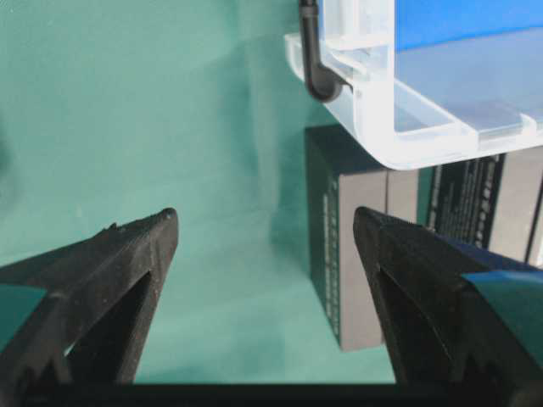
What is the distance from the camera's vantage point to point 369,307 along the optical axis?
0.378 meters

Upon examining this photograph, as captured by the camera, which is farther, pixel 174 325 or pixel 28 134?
pixel 174 325

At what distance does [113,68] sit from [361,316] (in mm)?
240

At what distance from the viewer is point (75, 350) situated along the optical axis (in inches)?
4.98

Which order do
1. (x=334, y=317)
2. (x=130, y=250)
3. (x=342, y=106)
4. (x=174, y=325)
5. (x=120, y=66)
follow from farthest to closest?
(x=174, y=325), (x=334, y=317), (x=120, y=66), (x=342, y=106), (x=130, y=250)

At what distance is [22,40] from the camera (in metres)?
0.340

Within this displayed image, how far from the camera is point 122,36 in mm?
352

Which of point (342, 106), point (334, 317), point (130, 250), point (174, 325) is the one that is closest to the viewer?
point (130, 250)

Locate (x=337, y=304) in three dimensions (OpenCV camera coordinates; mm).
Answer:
(53, 75, 384)

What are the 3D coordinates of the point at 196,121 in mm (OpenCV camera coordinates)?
(-47, -55, 386)

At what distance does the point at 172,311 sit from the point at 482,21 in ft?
1.061

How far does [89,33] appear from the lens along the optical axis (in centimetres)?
34.7

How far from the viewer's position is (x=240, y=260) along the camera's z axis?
444 mm

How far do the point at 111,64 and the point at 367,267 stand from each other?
0.265 m

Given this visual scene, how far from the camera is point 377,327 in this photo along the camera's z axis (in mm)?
387

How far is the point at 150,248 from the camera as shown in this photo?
0.460 ft

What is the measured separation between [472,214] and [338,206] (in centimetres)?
11.5

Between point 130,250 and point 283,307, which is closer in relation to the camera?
point 130,250

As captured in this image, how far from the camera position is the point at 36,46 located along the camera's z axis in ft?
1.127

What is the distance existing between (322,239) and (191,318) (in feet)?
0.464

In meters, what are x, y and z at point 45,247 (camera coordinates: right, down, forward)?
(-0.163, 0.036, 0.404)

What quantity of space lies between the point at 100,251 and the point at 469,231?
33.8cm

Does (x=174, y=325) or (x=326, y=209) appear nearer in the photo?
(x=326, y=209)
